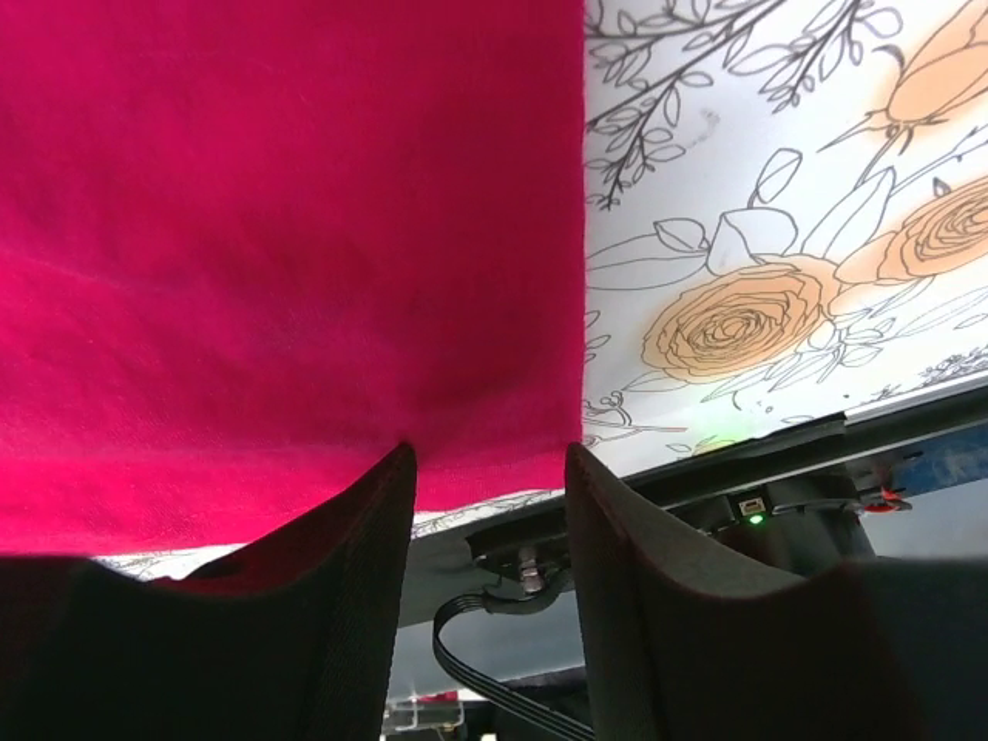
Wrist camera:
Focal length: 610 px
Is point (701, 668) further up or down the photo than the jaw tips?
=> Down.
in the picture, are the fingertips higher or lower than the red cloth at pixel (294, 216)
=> Lower.
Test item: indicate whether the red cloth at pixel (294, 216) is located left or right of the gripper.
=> Left.
